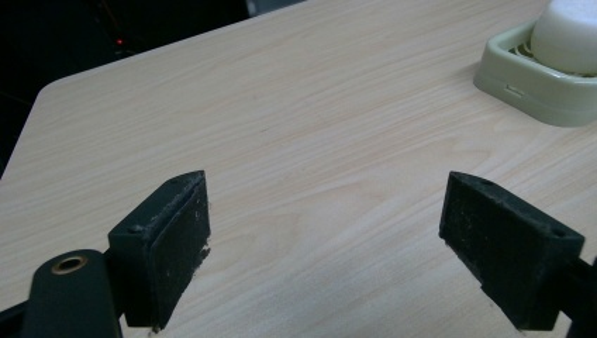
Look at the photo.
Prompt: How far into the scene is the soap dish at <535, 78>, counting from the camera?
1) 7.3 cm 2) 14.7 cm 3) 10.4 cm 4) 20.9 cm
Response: 4) 20.9 cm

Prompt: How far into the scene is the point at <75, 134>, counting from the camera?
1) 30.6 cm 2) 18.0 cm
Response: 1) 30.6 cm

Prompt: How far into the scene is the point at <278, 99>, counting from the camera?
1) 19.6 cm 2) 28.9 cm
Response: 2) 28.9 cm

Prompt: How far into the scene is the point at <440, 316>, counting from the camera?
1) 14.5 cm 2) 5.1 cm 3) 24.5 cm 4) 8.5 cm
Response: 1) 14.5 cm

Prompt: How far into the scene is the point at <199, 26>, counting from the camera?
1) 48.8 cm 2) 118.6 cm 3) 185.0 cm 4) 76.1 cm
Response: 2) 118.6 cm

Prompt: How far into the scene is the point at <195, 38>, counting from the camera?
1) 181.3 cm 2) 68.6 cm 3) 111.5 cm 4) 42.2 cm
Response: 4) 42.2 cm

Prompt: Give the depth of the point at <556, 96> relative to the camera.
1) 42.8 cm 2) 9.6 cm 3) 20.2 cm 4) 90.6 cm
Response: 3) 20.2 cm

